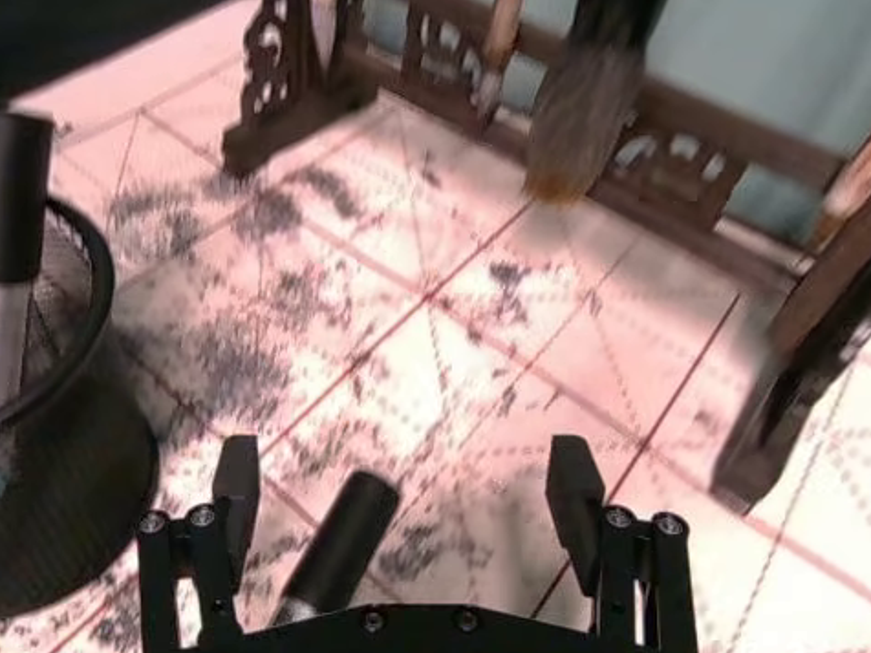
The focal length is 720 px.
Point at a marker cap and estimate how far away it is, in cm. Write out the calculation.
Location: (335, 544)
Opposite edges: (311, 606), (378, 477)
Size in pixels = √((378 − 311)² + (606 − 477)²) = 145 px
Physical size ≈ 4.3 cm
Depth = focal length × physical size / size in pixels = 720 × 4.3 / 145 = 21.4 cm
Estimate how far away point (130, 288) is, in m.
0.301
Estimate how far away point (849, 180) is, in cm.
20.1
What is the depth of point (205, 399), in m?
0.264
